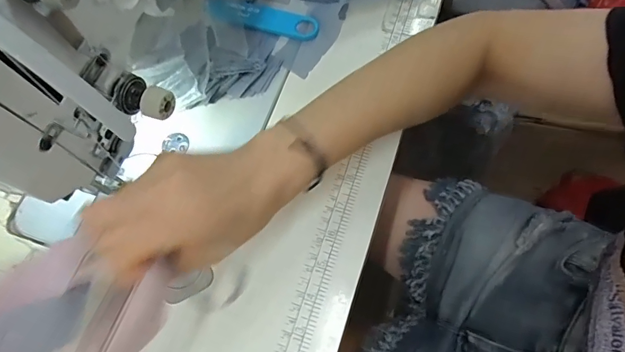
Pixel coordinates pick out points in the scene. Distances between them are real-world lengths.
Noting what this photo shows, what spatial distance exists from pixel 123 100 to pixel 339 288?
20.3cm

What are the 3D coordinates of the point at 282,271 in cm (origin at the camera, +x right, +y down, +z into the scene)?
(-2.3, 7.5, 33.6)

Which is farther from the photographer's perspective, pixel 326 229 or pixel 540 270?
pixel 540 270

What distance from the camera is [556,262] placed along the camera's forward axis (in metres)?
0.445

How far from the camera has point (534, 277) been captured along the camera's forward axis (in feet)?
1.464

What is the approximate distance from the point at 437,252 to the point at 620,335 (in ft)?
0.916

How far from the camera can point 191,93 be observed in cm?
38.4

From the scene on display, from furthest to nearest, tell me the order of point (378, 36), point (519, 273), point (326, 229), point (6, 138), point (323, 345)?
point (519, 273), point (378, 36), point (326, 229), point (323, 345), point (6, 138)

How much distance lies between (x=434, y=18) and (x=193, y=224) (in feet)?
1.041

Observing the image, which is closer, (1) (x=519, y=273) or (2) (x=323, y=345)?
(2) (x=323, y=345)

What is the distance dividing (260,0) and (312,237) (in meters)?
0.257

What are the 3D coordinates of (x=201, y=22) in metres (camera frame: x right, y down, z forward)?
(-0.112, -0.156, 0.423)

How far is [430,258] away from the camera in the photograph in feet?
1.775

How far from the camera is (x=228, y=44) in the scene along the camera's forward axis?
0.392 metres

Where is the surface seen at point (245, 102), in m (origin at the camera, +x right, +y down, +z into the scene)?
(-0.064, -0.071, 0.400)

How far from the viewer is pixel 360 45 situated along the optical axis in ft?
1.335

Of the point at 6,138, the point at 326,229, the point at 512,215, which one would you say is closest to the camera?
the point at 6,138

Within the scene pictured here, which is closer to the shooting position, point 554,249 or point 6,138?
point 6,138

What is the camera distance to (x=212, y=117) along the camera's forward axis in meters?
0.402

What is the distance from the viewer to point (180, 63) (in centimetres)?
37.9

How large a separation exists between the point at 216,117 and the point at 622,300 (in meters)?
0.353

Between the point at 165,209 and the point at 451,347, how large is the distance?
39.2cm

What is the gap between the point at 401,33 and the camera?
40.7cm
